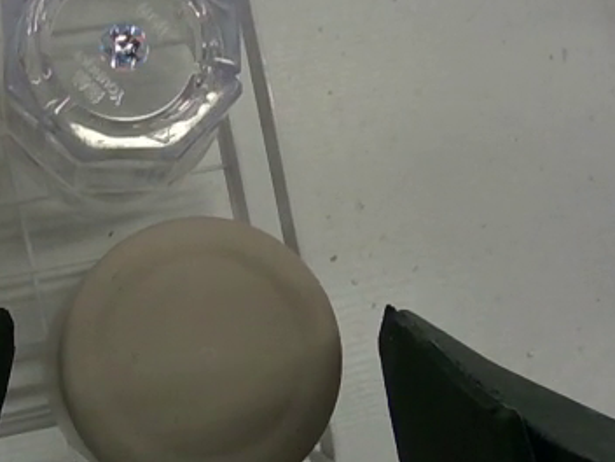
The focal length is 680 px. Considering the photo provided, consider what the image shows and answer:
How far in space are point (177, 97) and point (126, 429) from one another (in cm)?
9.3

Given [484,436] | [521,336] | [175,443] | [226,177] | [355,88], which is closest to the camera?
[484,436]

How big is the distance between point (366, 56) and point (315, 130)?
0.046m

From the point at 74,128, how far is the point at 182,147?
0.030 m

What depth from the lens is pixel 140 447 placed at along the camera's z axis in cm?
13.5

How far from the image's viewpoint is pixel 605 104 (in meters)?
0.395

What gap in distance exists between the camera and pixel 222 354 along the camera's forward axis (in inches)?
5.68

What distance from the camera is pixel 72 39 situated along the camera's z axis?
0.579 ft

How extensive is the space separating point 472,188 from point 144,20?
0.228 meters

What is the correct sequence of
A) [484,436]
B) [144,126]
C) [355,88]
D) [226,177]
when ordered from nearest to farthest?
[484,436] < [144,126] < [226,177] < [355,88]

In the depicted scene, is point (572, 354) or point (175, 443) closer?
point (175, 443)

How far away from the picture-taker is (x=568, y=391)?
38.4 centimetres

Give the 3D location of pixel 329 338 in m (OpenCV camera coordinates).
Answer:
(0.005, 0.024, 0.153)

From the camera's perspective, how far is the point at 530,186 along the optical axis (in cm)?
37.8

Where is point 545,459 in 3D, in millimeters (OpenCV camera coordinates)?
(28, 27, 84)

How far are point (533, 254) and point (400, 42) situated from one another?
0.133 meters

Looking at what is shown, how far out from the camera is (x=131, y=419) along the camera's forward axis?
135mm

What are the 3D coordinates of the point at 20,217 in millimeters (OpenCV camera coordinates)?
(-128, -6, 290)

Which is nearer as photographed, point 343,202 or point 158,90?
point 158,90

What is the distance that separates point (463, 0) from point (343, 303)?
0.169 metres

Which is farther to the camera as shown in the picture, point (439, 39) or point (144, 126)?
point (439, 39)

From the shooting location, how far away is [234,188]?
324 mm

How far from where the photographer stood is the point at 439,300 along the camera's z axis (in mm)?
359
